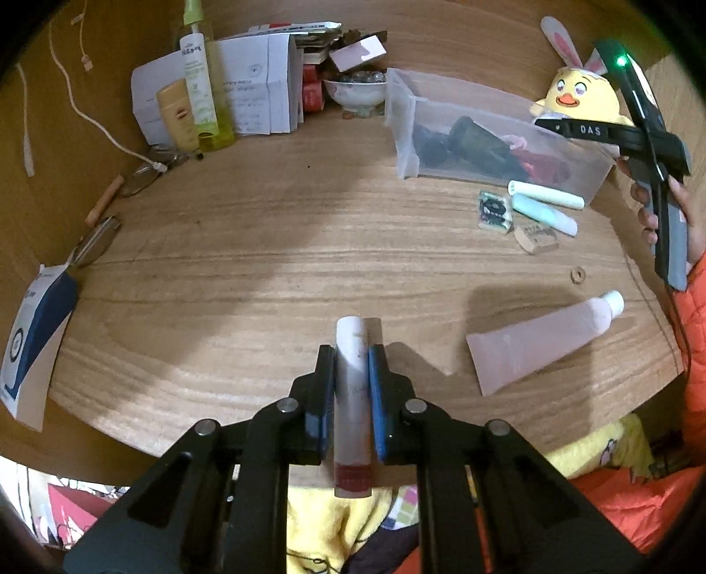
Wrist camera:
1. Depth of the wooden desk @ (264, 274) from the viewer?
16 centimeters
2. From the camera, how far is the bowl @ (357, 92)?
29 centimeters
3. How far into the scene is the pink tube @ (547, 340), counting from the camera?
13 centimeters
4. camera to the small patterned square @ (493, 209) distance pls
19 centimeters
5. What distance separates the small patterned square @ (493, 209) from the pink tube @ (547, 340)?
11 centimeters
6. Give the range difference of the tan block @ (535, 238) relative to the surface at (182, 370).
5 centimeters
7. which one closer to camera, the surface at (259, 289) or the surface at (197, 402)?
the surface at (197, 402)
8. what is distance of the surface at (332, 72) to the camera
29 centimeters
